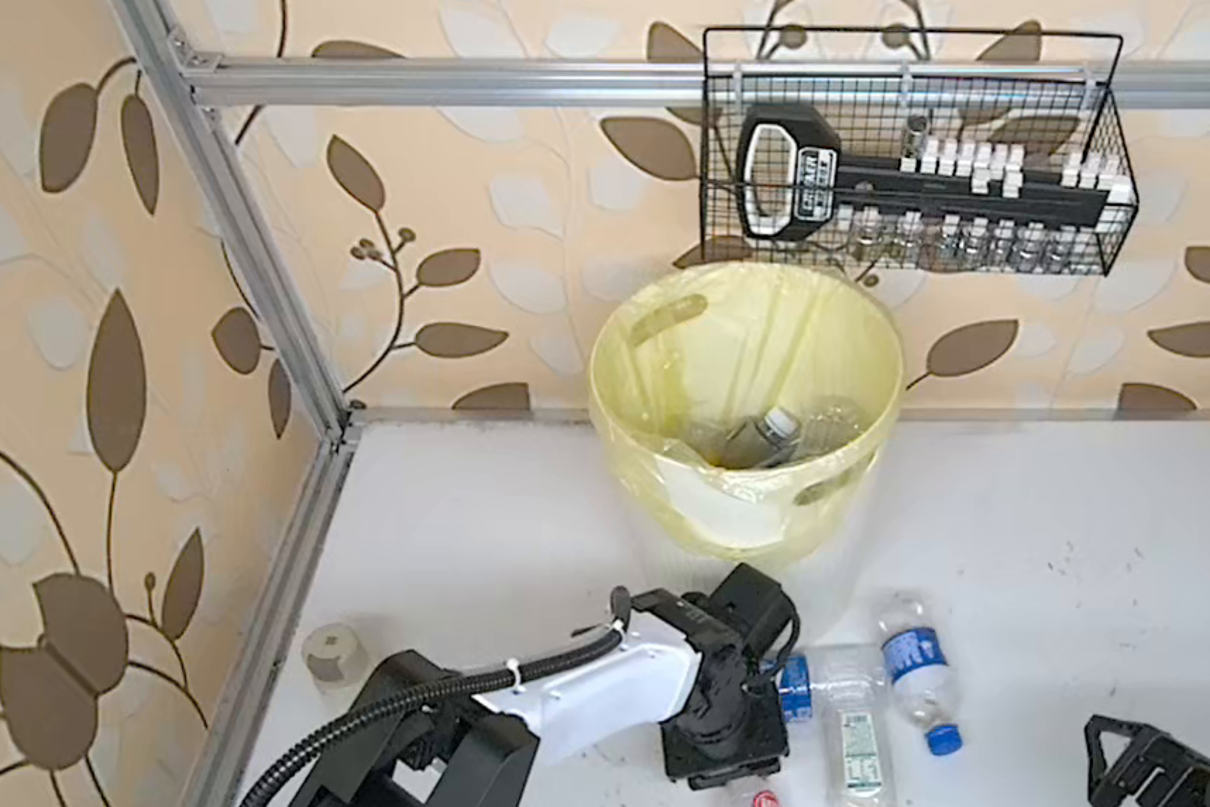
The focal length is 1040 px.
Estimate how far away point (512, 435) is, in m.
1.218
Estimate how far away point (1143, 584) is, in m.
1.085
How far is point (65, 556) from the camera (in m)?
0.815
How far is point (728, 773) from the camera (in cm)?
83.2
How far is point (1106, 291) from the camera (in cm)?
112.9
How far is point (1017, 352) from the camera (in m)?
1.188
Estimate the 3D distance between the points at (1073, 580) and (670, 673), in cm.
58.3
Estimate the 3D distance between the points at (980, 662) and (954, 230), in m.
0.406
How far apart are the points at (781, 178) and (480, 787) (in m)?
0.576
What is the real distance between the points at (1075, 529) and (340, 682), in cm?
76.3
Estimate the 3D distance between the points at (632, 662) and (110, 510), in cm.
53.6
